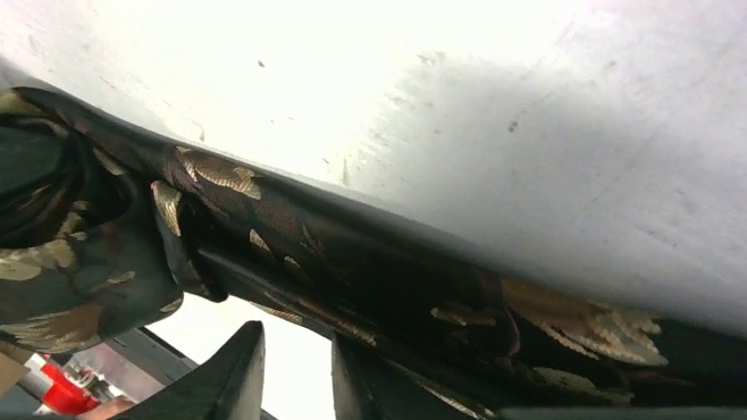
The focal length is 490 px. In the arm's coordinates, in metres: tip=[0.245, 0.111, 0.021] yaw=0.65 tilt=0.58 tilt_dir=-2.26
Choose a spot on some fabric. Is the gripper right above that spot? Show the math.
Fabric: pixel (165, 220)
Where the gripper would land: (312, 310)
Offset right in the image ~ -0.037 m
Offset up in the image ~ 0.036 m
Image right, in the arm's axes = (cos(yaw), sin(yaw)) = (cos(0.65), sin(0.65)) = (0.796, 0.605)
Image up, in the arm's axes = (-sin(yaw), cos(yaw)) = (-0.605, 0.796)
Move = offset right * image right + offset up * image up = -0.037 * (0.796, 0.605) + 0.036 * (-0.605, 0.796) = (-0.051, 0.006) m
Goal = tip + move = (0.245, 0.111) + (-0.051, 0.006) = (0.194, 0.117) m
Distance to move = sqrt((-0.051)**2 + 0.006**2) = 0.051 m
Lined up (within 0.02 m)? 0.051 >= 0.02, so no
